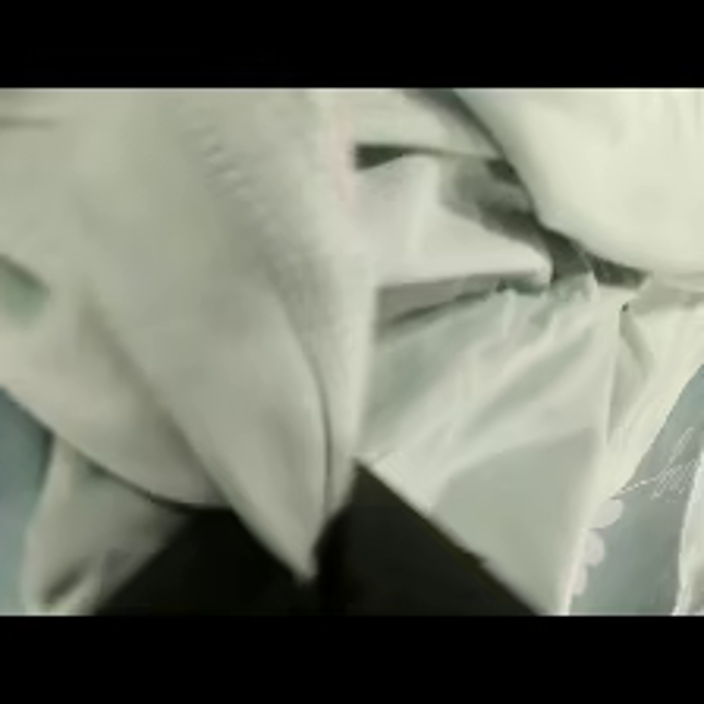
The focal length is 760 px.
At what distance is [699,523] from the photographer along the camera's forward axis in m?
0.435

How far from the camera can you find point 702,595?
0.478m

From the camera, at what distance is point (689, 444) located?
396 millimetres

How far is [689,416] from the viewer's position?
38.4cm

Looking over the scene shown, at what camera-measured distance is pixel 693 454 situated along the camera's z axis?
401 mm
